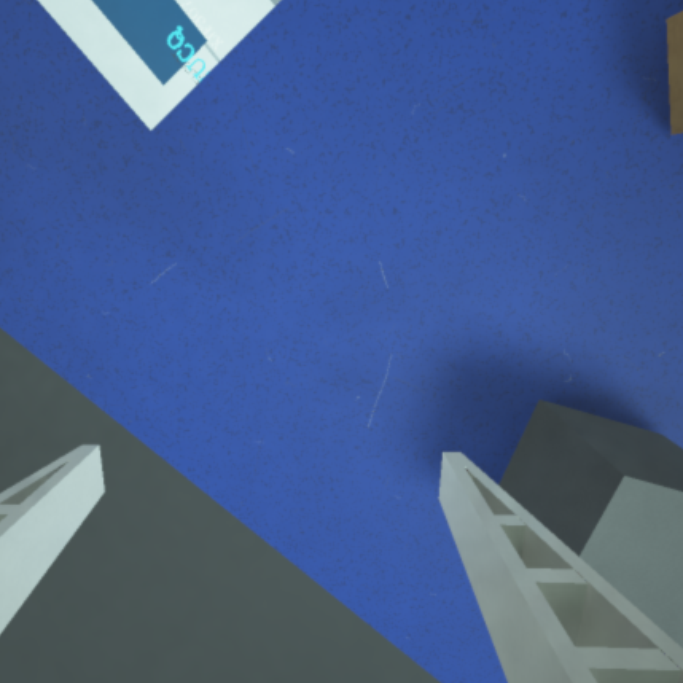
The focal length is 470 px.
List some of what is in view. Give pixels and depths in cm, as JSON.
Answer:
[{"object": "cube", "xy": [639, 516], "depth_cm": 13.6}]

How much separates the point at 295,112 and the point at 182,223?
1.99 inches

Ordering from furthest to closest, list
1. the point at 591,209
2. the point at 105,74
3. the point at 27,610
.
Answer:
1. the point at 27,610
2. the point at 591,209
3. the point at 105,74

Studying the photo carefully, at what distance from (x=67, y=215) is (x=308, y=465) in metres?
0.123

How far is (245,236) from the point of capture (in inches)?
6.17

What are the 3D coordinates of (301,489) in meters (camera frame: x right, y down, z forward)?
(-0.016, 0.058, 0.186)

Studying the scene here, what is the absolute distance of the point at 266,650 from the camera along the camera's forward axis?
0.210 meters

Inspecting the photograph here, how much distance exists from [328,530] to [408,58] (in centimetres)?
17.1

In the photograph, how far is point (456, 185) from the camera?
156 millimetres

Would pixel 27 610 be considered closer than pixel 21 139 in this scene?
No

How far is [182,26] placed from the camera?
0.138 meters

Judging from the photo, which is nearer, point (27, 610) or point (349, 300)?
point (349, 300)

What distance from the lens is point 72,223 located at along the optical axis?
0.152 m

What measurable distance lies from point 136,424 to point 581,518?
152 millimetres

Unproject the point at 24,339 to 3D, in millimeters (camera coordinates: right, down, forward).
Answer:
(-113, -1, 162)

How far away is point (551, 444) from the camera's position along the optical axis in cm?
16.6

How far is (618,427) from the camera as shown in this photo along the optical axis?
0.581 feet

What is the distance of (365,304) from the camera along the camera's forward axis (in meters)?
0.166
